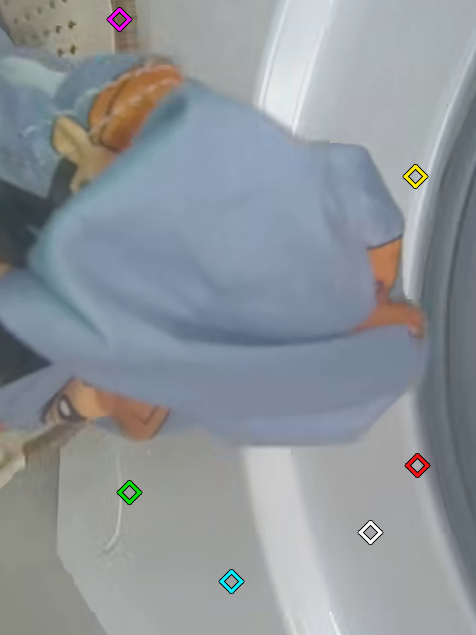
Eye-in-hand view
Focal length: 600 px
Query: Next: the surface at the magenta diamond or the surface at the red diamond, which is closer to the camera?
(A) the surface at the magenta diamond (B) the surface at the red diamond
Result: B
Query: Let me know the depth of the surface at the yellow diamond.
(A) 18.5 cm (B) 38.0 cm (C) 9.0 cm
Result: A
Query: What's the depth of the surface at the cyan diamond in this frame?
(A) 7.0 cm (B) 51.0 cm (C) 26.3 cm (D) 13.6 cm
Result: C
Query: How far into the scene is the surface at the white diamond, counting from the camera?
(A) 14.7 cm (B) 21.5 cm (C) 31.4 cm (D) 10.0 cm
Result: B
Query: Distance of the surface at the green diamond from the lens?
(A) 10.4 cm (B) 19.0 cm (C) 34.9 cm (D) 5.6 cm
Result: C
